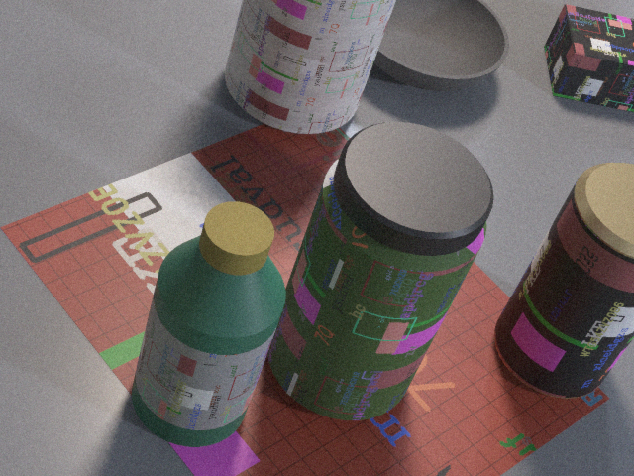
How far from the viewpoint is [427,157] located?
55.1cm

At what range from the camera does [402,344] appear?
57.3cm

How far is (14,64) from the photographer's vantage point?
73.6 centimetres

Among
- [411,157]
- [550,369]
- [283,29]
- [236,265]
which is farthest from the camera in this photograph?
[283,29]

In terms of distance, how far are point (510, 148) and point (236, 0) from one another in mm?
209

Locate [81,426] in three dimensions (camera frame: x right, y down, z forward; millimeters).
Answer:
(-111, 89, 584)

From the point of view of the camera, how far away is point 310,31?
0.691m

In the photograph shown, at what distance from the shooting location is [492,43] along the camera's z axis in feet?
2.727

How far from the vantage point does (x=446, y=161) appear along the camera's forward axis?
1.814ft

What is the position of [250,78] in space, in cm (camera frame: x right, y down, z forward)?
(-4.0, -9.4, 73.2)

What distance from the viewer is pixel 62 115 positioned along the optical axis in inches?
28.26

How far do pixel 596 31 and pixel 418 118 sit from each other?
147mm

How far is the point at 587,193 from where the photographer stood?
0.595m

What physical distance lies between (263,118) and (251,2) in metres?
0.073

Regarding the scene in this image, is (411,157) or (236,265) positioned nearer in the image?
(236,265)

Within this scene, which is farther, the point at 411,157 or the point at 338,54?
the point at 338,54

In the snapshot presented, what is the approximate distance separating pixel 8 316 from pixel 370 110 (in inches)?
11.12
